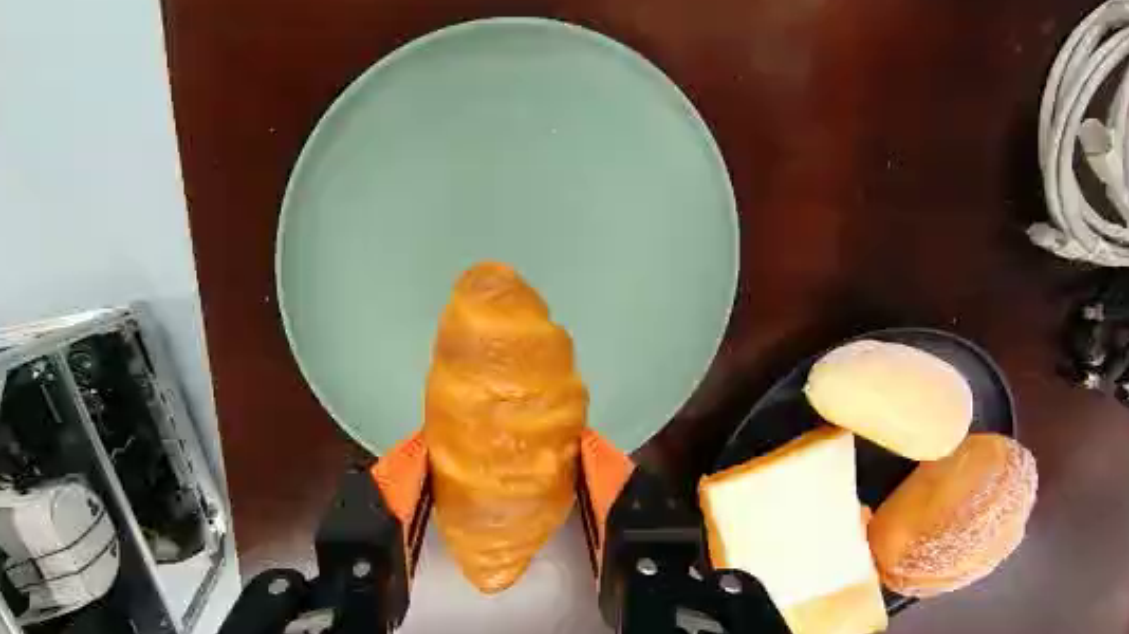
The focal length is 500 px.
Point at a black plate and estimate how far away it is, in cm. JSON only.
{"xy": [783, 413], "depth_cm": 33.7}
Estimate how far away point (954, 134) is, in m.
0.309
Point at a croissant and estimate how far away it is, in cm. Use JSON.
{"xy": [506, 400], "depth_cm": 15.6}
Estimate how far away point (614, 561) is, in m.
0.128
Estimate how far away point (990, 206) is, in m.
0.327
